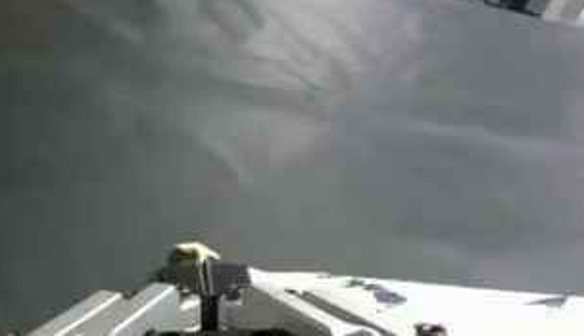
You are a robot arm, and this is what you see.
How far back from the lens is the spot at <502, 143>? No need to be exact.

I'd say 15 inches.

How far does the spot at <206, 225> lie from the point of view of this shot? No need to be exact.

Estimated at 10 inches.

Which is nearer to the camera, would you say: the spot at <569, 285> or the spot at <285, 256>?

The spot at <285, 256> is closest.

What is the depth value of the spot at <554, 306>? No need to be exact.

Roughly 11 inches.

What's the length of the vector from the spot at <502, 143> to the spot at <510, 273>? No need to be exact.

It's about 4 inches.

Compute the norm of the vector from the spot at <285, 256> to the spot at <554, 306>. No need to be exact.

roughly 4 inches

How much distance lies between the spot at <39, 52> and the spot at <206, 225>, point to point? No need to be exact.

It comes to 5 inches.

